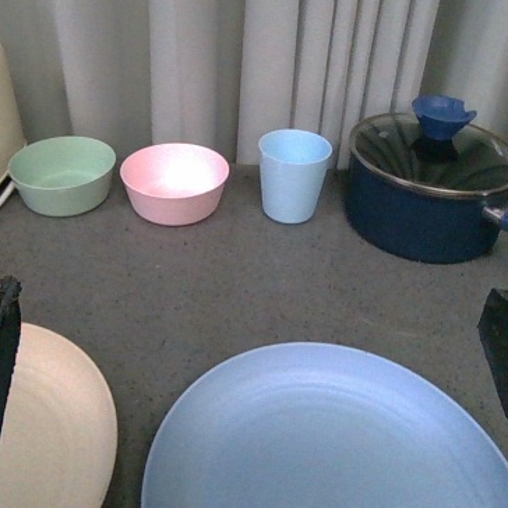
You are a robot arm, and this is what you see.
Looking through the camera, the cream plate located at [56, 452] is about 36.2 centimetres away.
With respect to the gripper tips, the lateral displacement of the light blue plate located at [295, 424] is 5.7 centimetres right.
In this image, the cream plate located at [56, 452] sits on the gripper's left.
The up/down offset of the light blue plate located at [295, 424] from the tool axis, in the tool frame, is 27.0 centimetres down.
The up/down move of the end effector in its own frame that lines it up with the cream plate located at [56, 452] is 26.6 centimetres down.
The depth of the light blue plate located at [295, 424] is 38.4 centimetres.
